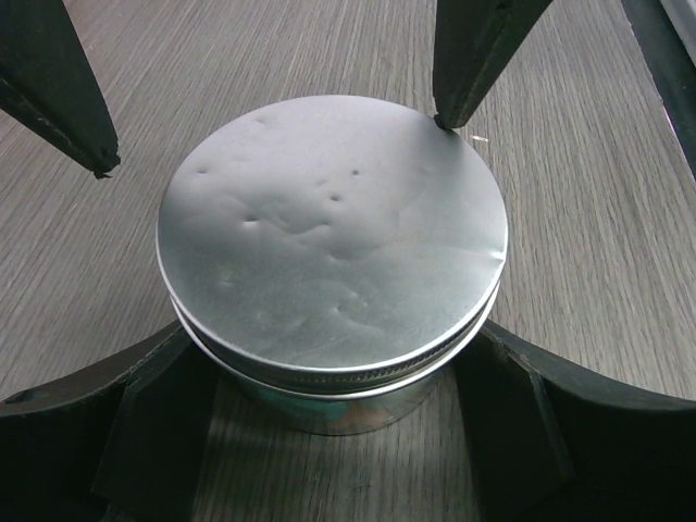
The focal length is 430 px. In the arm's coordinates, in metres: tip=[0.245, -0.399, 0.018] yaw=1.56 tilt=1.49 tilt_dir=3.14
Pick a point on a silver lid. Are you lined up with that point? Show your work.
Silver lid: pixel (332, 228)
Going straight down, the gripper lands at: (339, 315)
Error right in the image ≈ 0.003 m
Error up in the image ≈ -0.011 m, after correcting for the viewing angle (in raw pixels, the point is above the landing spot)
Image right, in the arm's axes = (cos(yaw), sin(yaw)) = (cos(1.56), sin(1.56)) = (0.011, 1.000)
Image up, in the arm's axes = (-sin(yaw), cos(yaw)) = (-1.000, 0.011)
Move = error right × image right + error up × image up = 0.003 × (0.011, 1.000) + (-0.011) × (-1.000, 0.011) = (0.011, 0.003) m
New position = tip + move = (0.245, -0.399) + (0.011, 0.003) = (0.256, -0.396) m
Length of the move = √(0.011² + 0.003²) = 0.011 m
Lined up (within 0.02 m)? 0.011 < 0.02, so yes
